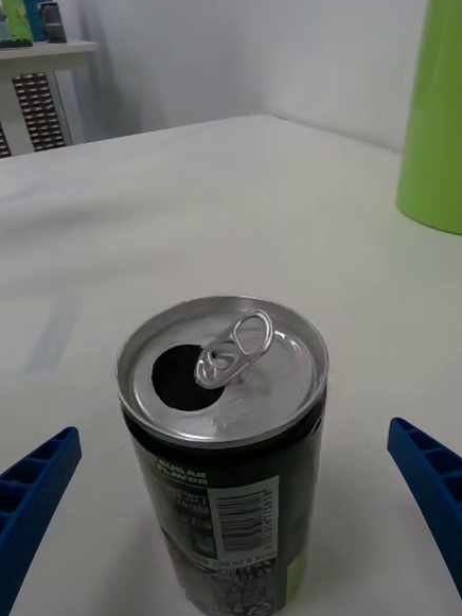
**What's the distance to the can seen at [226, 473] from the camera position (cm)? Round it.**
About 9 centimeters from the camera.

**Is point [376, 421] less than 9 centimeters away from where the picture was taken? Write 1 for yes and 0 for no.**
0

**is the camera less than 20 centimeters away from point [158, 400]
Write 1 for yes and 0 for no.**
1

